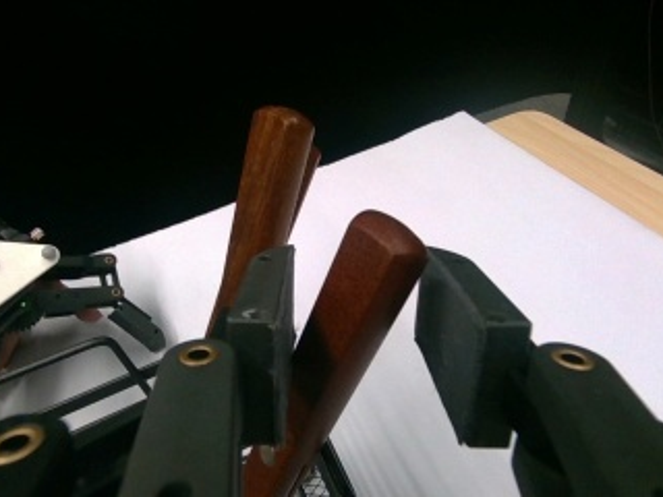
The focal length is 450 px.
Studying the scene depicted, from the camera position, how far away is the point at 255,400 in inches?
2.94

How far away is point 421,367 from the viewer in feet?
0.924

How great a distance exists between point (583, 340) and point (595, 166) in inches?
8.76

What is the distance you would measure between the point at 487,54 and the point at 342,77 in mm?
431

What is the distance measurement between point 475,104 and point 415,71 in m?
0.264

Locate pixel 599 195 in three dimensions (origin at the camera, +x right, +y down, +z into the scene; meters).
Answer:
(0.236, -0.047, 0.404)

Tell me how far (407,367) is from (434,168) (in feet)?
0.682

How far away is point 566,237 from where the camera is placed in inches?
13.68

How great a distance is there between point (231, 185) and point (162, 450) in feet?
3.503

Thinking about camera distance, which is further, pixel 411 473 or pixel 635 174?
pixel 635 174

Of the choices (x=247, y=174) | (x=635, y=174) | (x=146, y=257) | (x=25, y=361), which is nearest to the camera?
(x=247, y=174)

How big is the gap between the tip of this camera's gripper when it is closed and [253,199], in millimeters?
31

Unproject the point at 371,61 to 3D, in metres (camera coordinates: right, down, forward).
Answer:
(0.093, -0.434, 1.045)

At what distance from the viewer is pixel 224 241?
383mm

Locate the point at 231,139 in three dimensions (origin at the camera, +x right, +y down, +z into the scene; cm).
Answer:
(-22.7, -24.5, 100.5)

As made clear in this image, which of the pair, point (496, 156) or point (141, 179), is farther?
point (141, 179)

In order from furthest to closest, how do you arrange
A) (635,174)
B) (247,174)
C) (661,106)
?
(661,106) > (635,174) > (247,174)

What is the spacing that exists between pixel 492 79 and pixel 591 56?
281 mm

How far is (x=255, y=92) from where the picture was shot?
0.962 meters

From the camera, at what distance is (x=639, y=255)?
1.077 feet

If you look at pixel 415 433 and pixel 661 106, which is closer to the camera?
pixel 415 433

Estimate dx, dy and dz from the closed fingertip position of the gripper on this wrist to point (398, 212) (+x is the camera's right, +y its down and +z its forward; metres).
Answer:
(0.052, -0.037, 0.270)

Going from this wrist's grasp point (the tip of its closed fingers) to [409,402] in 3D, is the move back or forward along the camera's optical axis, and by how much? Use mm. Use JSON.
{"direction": "forward", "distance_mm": 153}

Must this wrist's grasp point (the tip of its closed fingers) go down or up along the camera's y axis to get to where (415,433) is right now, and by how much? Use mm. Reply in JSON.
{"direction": "down", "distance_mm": 97}

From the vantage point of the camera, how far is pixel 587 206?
369 mm

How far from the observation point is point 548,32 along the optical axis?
4.066ft

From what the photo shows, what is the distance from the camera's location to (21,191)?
862 mm
